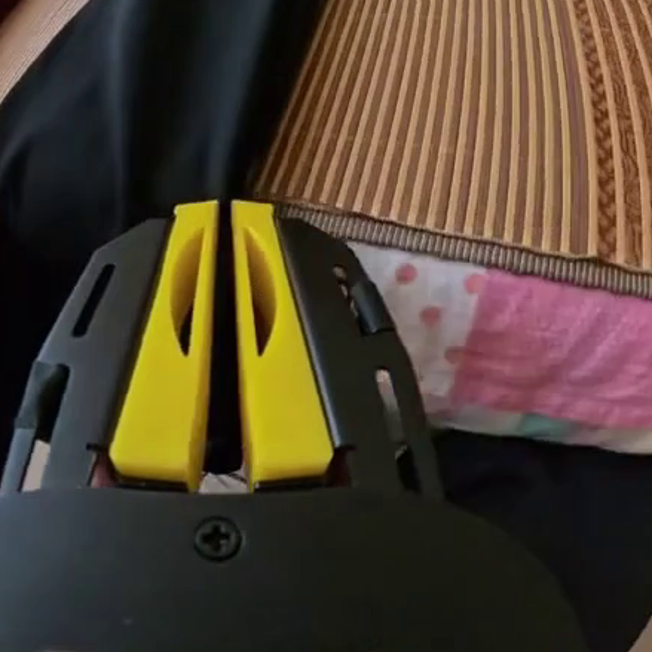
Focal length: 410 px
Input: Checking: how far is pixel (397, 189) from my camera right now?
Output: approximately 176 mm
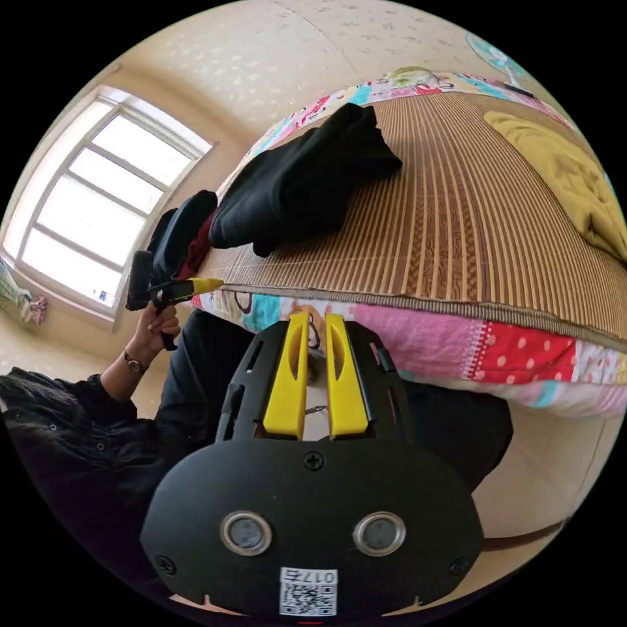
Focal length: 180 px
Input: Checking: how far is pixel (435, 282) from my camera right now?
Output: approximately 132 mm
